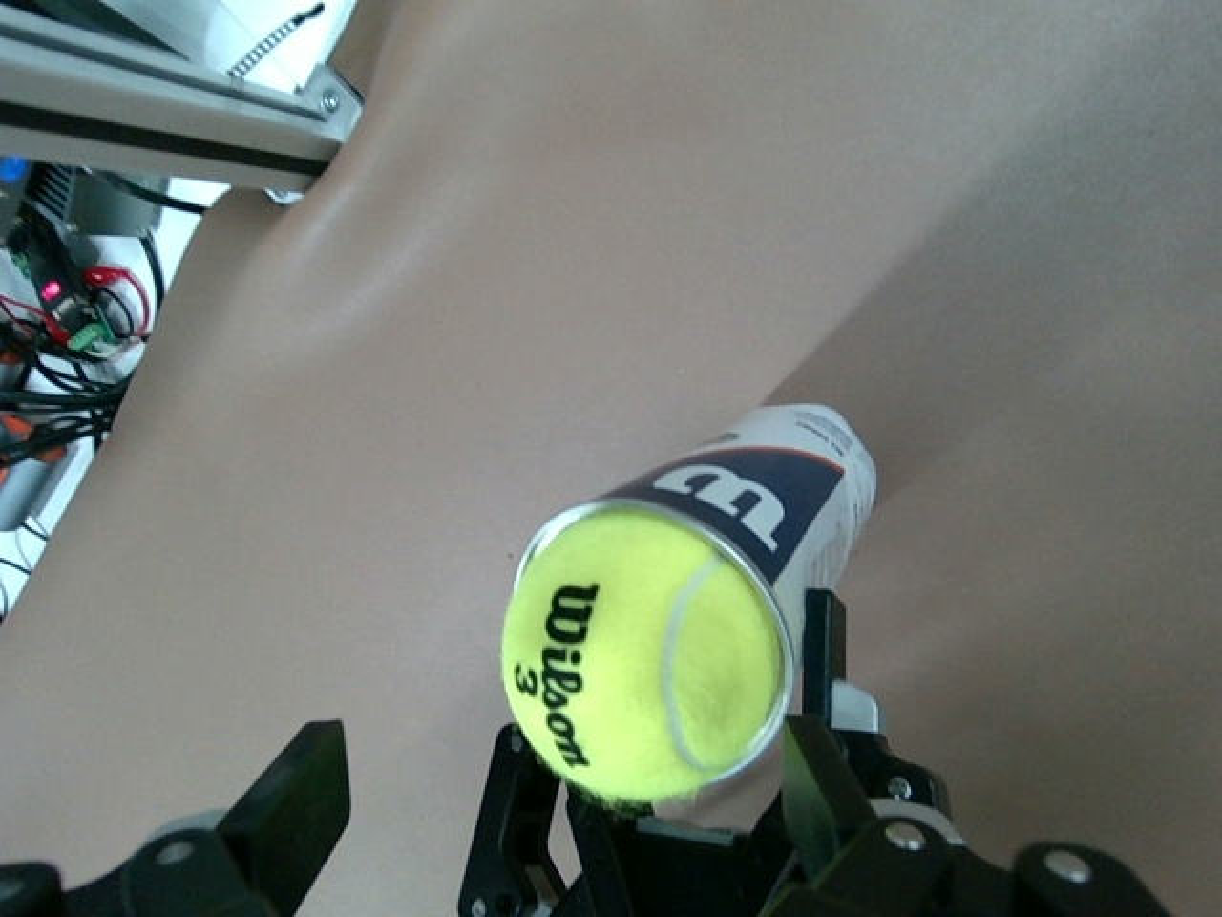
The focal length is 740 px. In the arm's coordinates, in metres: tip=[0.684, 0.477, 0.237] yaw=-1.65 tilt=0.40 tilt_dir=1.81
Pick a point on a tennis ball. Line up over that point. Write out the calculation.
Tennis ball: pixel (642, 667)
Going straight down, the gripper lands at: (567, 730)
Gap right in the image ≈ 0.017 m
Gap up in the image ≈ 0.018 m
Image right, in the arm's axes = (cos(yaw), sin(yaw)) = (cos(-1.65), sin(-1.65)) = (-0.079, -0.997)
Image up, in the arm's axes = (-sin(yaw), cos(yaw)) = (0.997, -0.079)
Move = gap right · image right + gap up · image up = 0.017 · (-0.079, -0.997) + 0.018 · (0.997, -0.079) = (0.017, -0.018) m
Goal = tip + move = (0.684, 0.477) + (0.017, -0.018) = (0.701, 0.459) m
Length of the move = √(0.017² + (-0.018)²) = 0.025 m
Lined up to begin with (within 0.02 m)? 0.025 ≥ 0.02, so no
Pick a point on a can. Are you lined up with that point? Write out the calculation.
Can: pixel (778, 491)
Going straight down, the gripper lands at: (567, 730)
Gap right in the image ≈ 0.032 m
Gap up in the image ≈ 0.037 m
Image right, in the arm's axes = (cos(yaw), sin(yaw)) = (cos(-1.65), sin(-1.65)) = (-0.079, -0.997)
Image up, in the arm's axes = (-sin(yaw), cos(yaw)) = (0.997, -0.079)
Move = gap right · image right + gap up · image up = 0.032 · (-0.079, -0.997) + 0.037 · (0.997, -0.079) = (0.034, -0.035) m
Goal = tip + move = (0.684, 0.477) + (0.034, -0.035) = (0.718, 0.442) m
Length of the move = √(0.034² + (-0.035)²) = 0.049 m
Lined up (within 0.02 m)? 0.049 ≥ 0.02, so no
